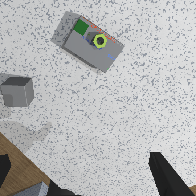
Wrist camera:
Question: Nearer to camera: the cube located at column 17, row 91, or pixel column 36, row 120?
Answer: the cube located at column 17, row 91

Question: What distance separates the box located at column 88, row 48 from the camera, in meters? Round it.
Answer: 0.29 meters

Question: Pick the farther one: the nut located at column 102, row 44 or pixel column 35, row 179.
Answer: pixel column 35, row 179

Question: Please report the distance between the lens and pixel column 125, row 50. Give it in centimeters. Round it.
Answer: 31 centimeters

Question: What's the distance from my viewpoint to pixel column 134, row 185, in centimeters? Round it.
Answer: 47 centimeters

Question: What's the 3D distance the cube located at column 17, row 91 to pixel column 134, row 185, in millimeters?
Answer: 381 millimeters

